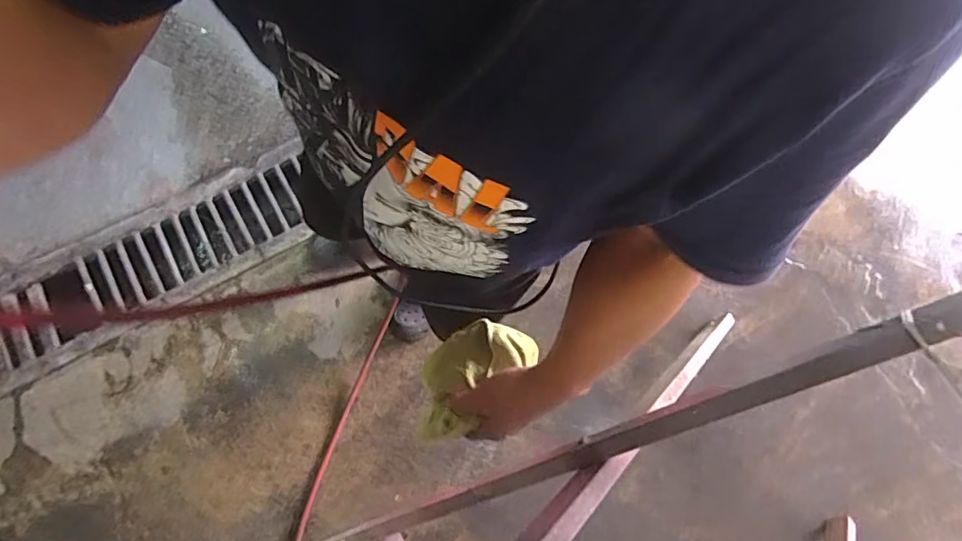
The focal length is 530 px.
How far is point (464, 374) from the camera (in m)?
0.562
